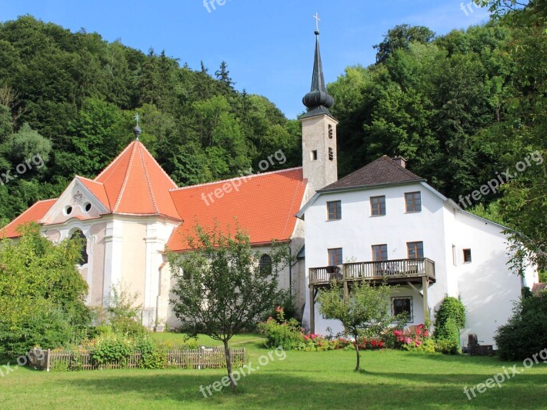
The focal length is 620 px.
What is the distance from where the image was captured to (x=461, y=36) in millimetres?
55252

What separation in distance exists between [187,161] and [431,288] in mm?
30174

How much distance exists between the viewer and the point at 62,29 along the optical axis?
7527cm

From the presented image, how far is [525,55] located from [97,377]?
1381 cm

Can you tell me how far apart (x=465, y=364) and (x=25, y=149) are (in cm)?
4582

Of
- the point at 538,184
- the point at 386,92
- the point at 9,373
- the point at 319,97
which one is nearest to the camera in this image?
the point at 538,184

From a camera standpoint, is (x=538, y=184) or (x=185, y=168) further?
(x=185, y=168)

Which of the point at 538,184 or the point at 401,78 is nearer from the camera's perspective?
the point at 538,184

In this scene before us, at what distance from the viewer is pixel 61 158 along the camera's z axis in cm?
5597

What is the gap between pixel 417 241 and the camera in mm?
28613

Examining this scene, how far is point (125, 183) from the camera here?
37.4 meters

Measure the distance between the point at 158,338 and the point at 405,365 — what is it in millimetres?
13168

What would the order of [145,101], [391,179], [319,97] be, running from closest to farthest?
[391,179]
[319,97]
[145,101]

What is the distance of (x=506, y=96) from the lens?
14419 millimetres

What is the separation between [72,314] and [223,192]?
15.4m

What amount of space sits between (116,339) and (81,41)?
61413 mm

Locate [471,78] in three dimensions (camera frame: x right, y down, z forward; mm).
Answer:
(14650, -9372, 46376)

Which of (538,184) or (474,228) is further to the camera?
(474,228)

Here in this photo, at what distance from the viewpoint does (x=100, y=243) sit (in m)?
35.7

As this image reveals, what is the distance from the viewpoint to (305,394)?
1424 cm

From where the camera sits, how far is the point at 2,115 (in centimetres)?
5604

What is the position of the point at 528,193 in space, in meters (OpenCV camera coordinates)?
(5.13, -0.23, 12.64)

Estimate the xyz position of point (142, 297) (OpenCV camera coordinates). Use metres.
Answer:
(-7.42, 5.24, 35.32)
